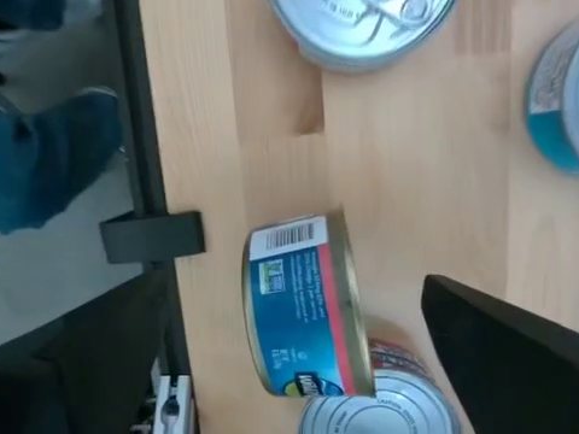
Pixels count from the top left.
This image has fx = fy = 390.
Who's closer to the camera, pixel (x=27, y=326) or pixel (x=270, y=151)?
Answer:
Pixel (x=270, y=151)
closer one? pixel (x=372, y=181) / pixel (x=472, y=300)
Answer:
Pixel (x=472, y=300)
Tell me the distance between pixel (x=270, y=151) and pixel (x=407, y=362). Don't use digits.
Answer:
One hundred thirty-four millimetres
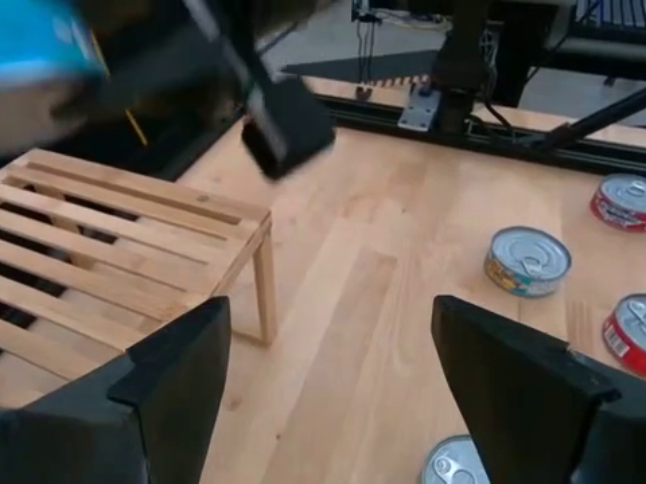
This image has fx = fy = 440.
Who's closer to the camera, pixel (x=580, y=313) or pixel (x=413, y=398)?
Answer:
Pixel (x=413, y=398)
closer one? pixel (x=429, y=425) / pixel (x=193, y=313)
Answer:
Pixel (x=193, y=313)
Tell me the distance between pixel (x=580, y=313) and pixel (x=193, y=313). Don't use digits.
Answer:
Five hundred nine millimetres
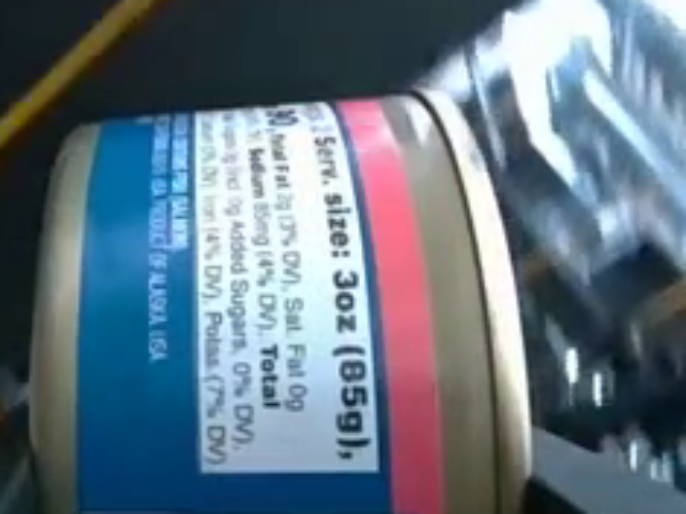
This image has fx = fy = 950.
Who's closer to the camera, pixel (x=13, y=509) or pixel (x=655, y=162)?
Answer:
Pixel (x=13, y=509)
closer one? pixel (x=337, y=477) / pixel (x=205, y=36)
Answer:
Pixel (x=337, y=477)
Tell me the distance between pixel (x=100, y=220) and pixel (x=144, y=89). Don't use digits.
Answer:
One thousand seven hundred ninety-nine millimetres
